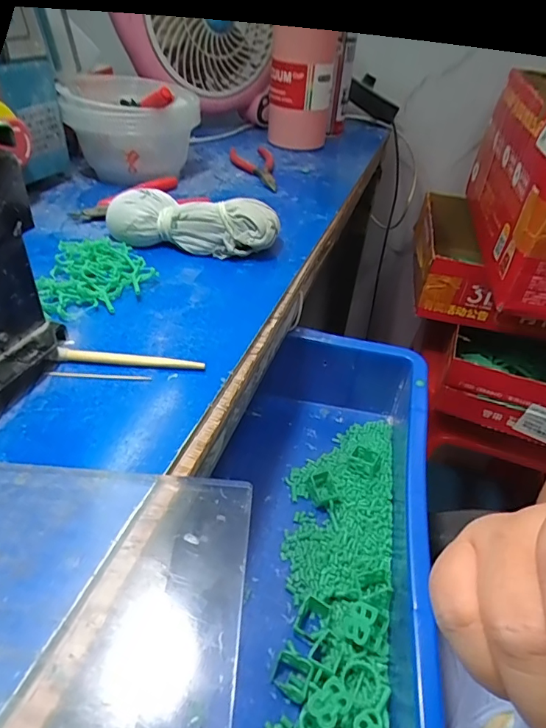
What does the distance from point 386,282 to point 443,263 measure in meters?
0.205

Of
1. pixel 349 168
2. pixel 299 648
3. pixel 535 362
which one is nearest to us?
pixel 299 648

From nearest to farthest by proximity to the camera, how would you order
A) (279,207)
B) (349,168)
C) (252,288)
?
(252,288) → (279,207) → (349,168)

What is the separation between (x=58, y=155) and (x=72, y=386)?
0.315 metres

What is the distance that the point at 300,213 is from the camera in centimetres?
47.7

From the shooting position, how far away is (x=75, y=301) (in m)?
0.322

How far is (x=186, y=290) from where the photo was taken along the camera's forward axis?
13.77 inches

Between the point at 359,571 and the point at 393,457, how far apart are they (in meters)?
0.109

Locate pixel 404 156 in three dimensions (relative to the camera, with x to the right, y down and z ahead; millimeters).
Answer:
(223, -351, 813)

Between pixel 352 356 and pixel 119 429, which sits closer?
pixel 119 429

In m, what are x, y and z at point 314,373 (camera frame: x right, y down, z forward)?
(0.038, 0.009, 0.440)

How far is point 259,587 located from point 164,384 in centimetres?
15.6

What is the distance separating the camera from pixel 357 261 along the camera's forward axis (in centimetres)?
94.8

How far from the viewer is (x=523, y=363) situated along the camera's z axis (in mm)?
719

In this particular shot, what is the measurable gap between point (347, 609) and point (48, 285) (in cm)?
29.4

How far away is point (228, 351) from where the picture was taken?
30.3 cm

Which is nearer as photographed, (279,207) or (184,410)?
(184,410)

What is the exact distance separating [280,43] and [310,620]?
0.786 meters

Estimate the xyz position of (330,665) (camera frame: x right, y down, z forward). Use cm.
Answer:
(3.5, 18.3, 29.1)

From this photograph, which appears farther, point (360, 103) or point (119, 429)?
point (360, 103)

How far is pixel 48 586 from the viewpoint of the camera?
17.8 cm

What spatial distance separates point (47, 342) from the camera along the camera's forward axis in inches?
10.65

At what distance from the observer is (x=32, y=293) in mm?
269
